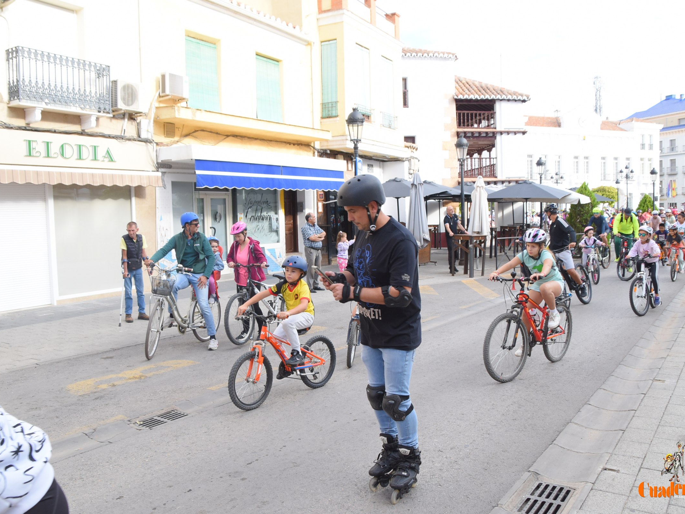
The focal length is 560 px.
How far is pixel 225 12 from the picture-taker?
50.1ft

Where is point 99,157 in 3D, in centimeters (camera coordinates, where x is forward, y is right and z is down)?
(1212, -527, -214)

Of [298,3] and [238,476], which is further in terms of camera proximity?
[298,3]

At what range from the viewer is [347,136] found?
62.1 feet

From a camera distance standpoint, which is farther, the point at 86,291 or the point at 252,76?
the point at 252,76

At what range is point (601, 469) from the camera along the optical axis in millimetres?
3754

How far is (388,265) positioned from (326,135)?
15351 mm

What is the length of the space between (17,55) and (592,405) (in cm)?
1130

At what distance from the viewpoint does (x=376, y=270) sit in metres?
3.41

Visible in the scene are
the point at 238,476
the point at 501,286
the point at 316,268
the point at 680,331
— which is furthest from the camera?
the point at 501,286

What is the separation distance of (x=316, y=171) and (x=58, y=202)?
771 cm

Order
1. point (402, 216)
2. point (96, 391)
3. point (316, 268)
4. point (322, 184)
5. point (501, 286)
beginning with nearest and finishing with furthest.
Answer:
1. point (316, 268)
2. point (96, 391)
3. point (501, 286)
4. point (322, 184)
5. point (402, 216)

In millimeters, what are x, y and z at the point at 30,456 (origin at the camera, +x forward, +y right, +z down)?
(1753, -976, 625)

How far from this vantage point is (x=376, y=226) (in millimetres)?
3435

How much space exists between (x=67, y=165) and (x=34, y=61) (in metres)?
2.06

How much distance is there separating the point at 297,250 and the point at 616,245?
10130 millimetres

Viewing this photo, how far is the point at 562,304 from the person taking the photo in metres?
7.20

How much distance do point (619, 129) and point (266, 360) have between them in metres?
63.1

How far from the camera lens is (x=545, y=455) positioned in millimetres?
4161

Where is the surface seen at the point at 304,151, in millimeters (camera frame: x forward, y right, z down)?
(18228, -1232, -3428)

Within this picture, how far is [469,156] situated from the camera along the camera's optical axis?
3642 cm

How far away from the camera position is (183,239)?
787cm

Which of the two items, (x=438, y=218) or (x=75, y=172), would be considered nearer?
(x=75, y=172)
